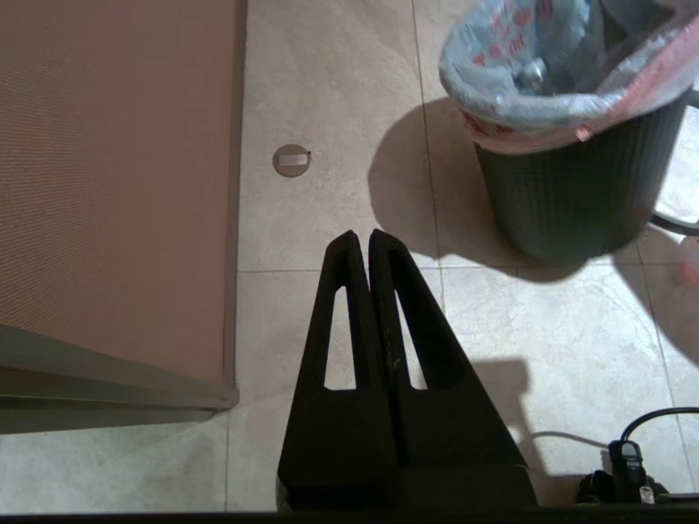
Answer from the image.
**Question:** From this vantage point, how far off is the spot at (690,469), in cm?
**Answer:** 65.2

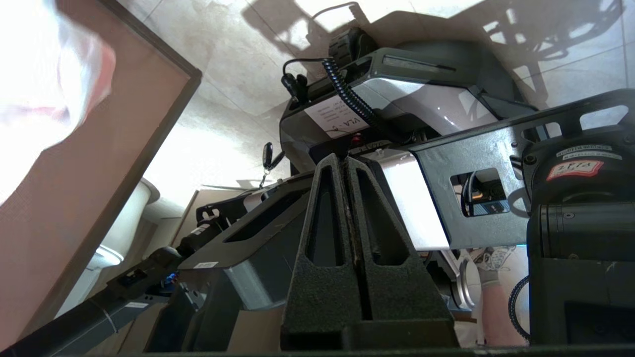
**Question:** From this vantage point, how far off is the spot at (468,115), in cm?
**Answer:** 54.5

